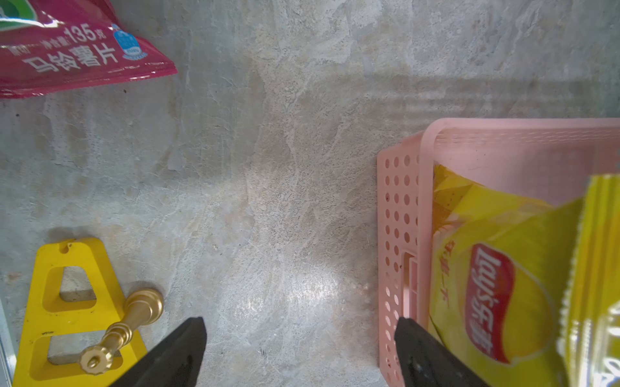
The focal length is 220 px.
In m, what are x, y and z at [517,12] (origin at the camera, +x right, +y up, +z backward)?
(0.242, 0.200, -0.244)

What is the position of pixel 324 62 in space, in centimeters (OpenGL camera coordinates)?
(2.2, 12.7, -21.0)

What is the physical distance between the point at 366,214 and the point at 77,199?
26.3cm

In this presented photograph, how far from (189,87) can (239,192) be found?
0.095 meters

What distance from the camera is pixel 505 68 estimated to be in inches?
9.77

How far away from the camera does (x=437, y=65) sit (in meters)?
0.232

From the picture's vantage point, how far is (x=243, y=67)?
196 mm

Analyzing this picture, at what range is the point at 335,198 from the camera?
0.734 feet

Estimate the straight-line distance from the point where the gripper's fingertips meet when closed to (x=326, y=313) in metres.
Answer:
0.153

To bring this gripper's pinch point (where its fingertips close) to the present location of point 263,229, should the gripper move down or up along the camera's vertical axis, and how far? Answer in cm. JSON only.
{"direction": "up", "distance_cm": 2.6}

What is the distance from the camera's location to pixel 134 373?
63 millimetres

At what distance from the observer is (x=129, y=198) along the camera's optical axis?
18.9 cm

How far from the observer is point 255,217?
0.690ft

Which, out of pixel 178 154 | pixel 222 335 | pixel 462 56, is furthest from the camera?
pixel 462 56

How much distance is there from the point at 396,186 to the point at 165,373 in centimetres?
18.4

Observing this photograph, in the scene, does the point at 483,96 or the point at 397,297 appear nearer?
the point at 397,297

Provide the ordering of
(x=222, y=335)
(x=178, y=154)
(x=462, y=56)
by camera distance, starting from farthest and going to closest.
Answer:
(x=462, y=56), (x=222, y=335), (x=178, y=154)

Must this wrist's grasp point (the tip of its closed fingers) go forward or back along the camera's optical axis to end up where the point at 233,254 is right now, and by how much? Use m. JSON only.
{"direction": "forward", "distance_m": 0.114}

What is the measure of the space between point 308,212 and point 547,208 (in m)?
0.160

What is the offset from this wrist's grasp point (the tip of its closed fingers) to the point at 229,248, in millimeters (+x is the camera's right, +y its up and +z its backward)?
(-69, 10, -113)

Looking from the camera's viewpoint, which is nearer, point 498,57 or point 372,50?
point 372,50

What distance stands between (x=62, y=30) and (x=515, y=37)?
0.405 meters

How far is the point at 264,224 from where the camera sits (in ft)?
0.698

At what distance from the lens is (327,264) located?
22.8cm

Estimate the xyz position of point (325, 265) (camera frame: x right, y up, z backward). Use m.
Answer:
(0.025, -0.062, -0.228)

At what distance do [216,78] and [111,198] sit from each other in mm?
133
